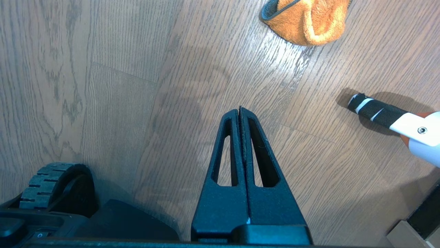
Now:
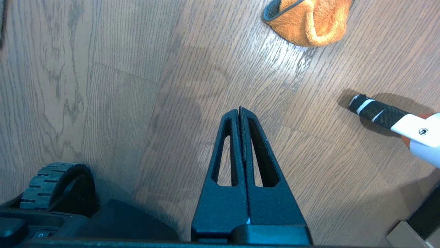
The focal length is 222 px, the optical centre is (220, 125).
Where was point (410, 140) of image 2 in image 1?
[409, 139]
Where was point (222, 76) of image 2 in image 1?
[220, 76]
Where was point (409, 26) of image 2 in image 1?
[408, 24]
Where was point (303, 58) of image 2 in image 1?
[301, 57]
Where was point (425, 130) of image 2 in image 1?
[423, 129]
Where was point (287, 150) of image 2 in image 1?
[287, 149]
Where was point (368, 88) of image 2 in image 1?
[367, 87]
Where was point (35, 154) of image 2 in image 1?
[35, 155]
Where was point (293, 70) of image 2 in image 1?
[291, 69]
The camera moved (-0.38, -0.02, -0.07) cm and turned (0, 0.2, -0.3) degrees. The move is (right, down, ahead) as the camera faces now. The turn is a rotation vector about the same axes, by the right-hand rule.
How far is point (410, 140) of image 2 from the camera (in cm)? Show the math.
Match in image 1: (409, 139)
Lens distortion: small
Corrected for the turn = (409, 139) rotated by (0, -0.2, 0.3) degrees = (408, 140)
Shift in x = 408 - 410 = -2 px, too small to triangulate
Depth ≈ 32.4 cm
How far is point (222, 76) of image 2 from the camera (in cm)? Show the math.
Match in image 1: (220, 76)
Lens distortion: small
Corrected for the turn = (220, 76) rotated by (0, -0.2, 0.3) degrees = (219, 76)
Shift in x = 219 - 222 = -3 px, too small to triangulate
Depth ≈ 41.1 cm
